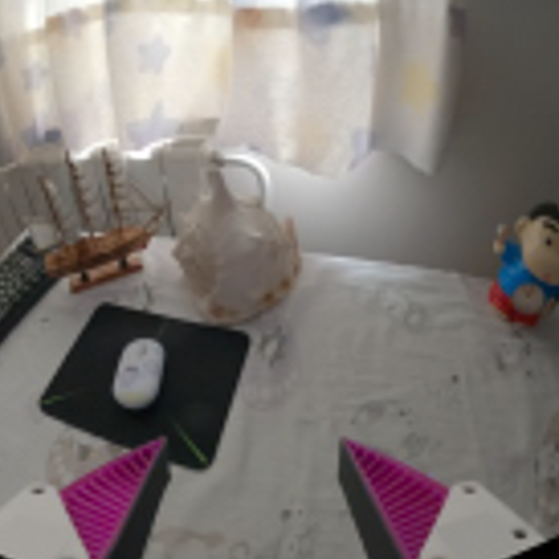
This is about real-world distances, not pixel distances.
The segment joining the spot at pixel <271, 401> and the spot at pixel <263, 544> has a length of 17.7cm.
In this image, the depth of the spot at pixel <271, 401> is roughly 42.1cm.
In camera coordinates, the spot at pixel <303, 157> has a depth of 65.0cm.
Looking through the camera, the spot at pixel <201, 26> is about 56.9cm away.
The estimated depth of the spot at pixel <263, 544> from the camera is 29.2cm.
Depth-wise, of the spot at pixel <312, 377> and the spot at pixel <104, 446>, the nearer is the spot at pixel <104, 446>.
